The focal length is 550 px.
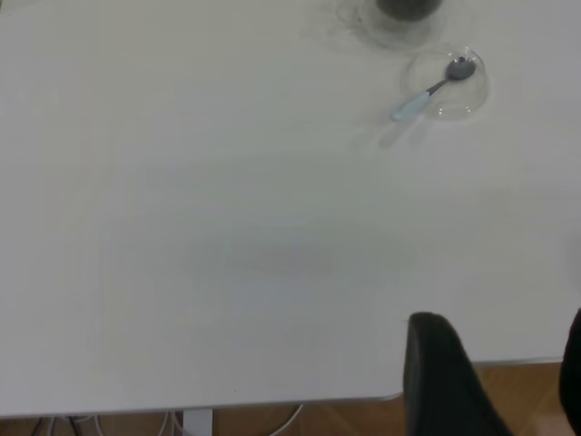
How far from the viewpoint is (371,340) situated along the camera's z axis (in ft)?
1.527

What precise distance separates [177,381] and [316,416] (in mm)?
734

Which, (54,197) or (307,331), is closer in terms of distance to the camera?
(307,331)

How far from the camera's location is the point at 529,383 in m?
1.107

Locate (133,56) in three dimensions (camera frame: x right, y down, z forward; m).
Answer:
(-0.171, -0.177, 0.589)

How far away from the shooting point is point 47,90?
0.570 meters

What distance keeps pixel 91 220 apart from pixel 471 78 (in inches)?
15.79

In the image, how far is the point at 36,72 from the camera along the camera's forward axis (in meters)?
0.580

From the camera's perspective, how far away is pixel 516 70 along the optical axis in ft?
1.912

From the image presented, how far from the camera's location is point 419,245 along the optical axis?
1.643ft

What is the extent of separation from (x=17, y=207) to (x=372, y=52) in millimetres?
384

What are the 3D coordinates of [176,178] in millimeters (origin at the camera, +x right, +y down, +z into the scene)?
(-114, -44, 528)

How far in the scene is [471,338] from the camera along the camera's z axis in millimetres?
466

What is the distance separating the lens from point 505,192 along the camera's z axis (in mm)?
523

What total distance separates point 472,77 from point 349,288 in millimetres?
265

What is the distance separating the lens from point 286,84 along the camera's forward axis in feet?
1.890

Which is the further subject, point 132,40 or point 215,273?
point 132,40

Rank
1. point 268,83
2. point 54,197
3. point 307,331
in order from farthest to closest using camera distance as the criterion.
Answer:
point 268,83
point 54,197
point 307,331

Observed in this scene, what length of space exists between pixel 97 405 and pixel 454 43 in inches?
19.43

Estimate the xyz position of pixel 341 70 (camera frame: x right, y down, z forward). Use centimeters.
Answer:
(4.7, -16.1, 58.4)

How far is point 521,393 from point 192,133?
0.880 m

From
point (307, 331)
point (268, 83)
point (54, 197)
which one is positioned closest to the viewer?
point (307, 331)

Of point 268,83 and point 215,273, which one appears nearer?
point 215,273
